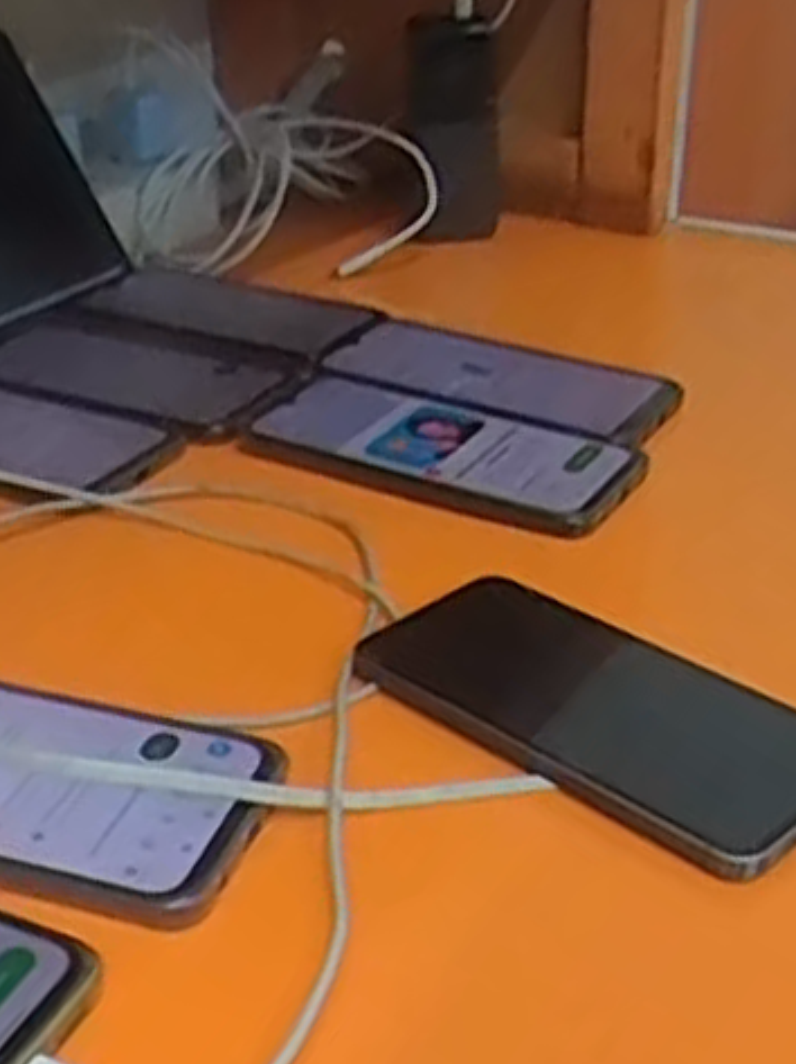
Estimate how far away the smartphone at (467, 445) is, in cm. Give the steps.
Edges: (263, 412), (623, 502)
Physical size parallel to the image plane ≈ 16.7 cm
Size in pixels = √((623 - 263)² + (502 - 412)²) = 371 px
Focal length ≈ 1460 px
Depth = focal length · physical size / size in pixels = 1460 · 16.7 / 371 = 65.7 cm
